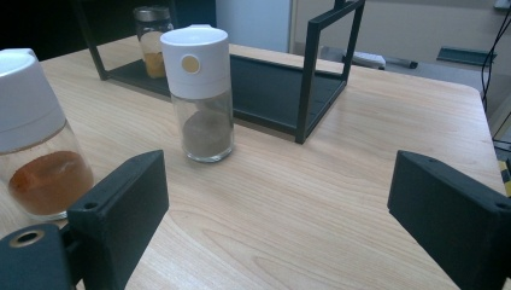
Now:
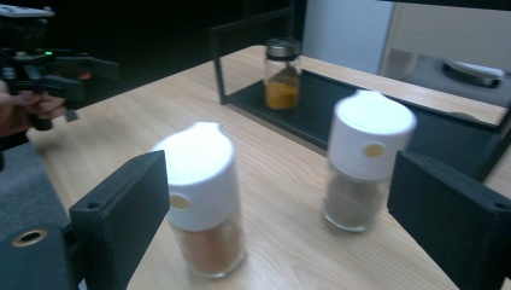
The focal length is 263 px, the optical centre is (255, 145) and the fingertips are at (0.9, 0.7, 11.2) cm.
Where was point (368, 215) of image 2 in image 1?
[218, 142]
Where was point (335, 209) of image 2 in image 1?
[189, 142]
